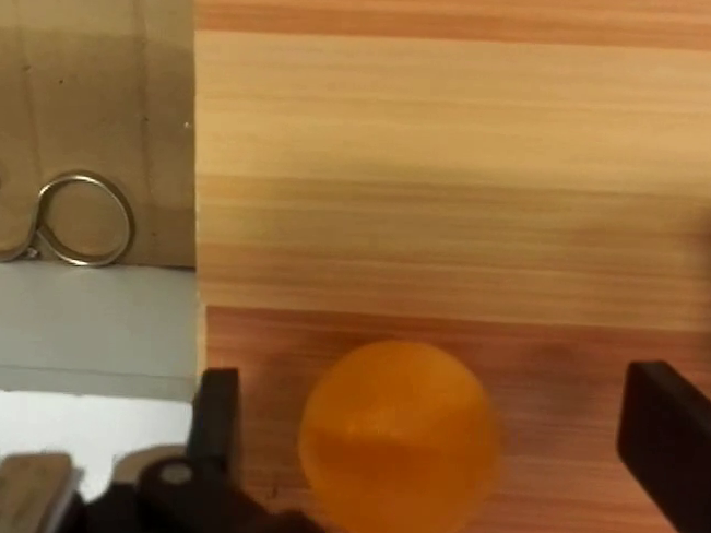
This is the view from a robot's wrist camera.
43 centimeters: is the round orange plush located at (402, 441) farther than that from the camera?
no

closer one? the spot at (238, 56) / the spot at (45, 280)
the spot at (238, 56)

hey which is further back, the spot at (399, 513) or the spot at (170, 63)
the spot at (170, 63)

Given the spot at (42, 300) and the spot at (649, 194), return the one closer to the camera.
the spot at (649, 194)

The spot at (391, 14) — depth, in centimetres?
18.6 centimeters

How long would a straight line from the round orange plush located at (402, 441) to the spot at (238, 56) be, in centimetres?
9.9 centimeters

